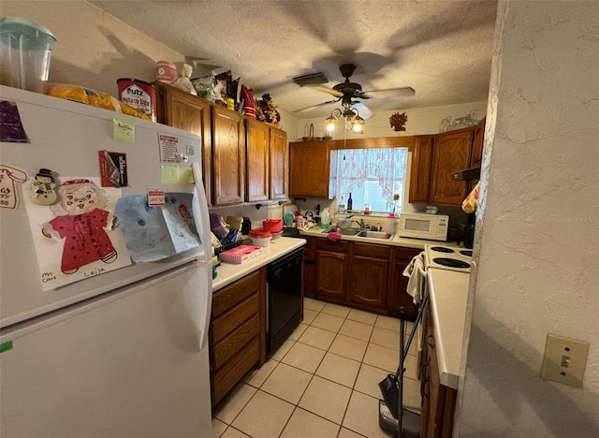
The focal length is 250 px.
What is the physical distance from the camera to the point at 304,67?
6.68ft

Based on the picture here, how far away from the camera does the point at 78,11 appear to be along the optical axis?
1316mm

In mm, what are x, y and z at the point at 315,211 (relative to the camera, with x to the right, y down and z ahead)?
(243, -118, 3709)

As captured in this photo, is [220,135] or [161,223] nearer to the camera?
[161,223]

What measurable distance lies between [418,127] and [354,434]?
10.0ft

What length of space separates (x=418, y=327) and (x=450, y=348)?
1967mm

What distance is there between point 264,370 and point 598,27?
2.36 metres

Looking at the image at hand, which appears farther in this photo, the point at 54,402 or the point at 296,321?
the point at 296,321

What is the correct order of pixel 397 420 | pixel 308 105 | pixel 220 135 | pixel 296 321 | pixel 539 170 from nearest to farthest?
1. pixel 539 170
2. pixel 397 420
3. pixel 220 135
4. pixel 296 321
5. pixel 308 105

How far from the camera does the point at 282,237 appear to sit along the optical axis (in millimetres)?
2742

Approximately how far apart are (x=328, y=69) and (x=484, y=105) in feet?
6.20

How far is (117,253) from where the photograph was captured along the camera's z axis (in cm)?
81

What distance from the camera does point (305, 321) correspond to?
273cm

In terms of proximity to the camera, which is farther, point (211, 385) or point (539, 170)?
point (211, 385)

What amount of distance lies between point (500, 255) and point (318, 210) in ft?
10.1

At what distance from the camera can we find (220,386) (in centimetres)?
160

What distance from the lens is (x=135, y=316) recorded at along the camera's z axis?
0.90 m

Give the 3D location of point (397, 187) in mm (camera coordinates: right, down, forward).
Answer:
(1293, -415, 3305)

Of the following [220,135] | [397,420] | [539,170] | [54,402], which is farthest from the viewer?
[220,135]

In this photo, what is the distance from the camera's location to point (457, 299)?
51.4 inches

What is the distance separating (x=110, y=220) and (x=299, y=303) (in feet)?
6.65

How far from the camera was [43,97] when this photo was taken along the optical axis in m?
0.64

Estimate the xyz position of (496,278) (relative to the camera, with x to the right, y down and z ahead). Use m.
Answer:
(0.47, 0.14, 0.59)
